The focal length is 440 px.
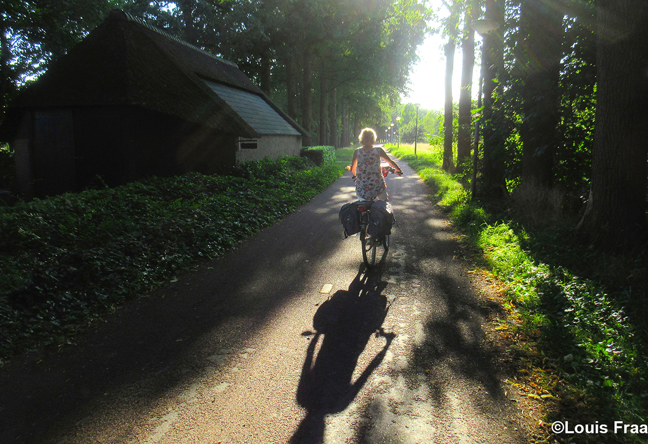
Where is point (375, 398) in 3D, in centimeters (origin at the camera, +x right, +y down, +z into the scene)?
(37, 129, 329)

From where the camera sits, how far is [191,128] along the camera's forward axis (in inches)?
591

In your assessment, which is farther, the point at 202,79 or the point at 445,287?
the point at 202,79

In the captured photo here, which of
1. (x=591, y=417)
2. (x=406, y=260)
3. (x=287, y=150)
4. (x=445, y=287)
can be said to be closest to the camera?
(x=591, y=417)

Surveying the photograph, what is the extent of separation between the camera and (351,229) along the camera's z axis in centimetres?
647

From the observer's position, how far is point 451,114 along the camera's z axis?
67.6ft

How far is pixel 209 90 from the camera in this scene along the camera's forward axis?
16016mm

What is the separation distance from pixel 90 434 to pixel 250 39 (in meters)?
26.5

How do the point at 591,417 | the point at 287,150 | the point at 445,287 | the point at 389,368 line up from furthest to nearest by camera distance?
the point at 287,150 → the point at 445,287 → the point at 389,368 → the point at 591,417

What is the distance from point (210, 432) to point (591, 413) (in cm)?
254

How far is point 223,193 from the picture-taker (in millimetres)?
11806

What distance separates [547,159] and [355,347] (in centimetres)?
726

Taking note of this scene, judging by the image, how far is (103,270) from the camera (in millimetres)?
5740

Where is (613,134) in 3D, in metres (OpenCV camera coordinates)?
(3.93, -1.19, 6.00)

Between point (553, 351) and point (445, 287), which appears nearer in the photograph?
point (553, 351)

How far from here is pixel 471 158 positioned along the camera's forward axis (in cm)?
1600

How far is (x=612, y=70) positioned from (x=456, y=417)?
5349mm

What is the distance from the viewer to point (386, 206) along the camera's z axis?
21.6 feet

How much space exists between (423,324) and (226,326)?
6.65ft

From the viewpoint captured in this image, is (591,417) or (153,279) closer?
(591,417)

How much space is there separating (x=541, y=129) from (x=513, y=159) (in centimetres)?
195

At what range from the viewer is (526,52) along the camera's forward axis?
9.37 meters

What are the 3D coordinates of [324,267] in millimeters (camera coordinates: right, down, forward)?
(11, 675, 6695)
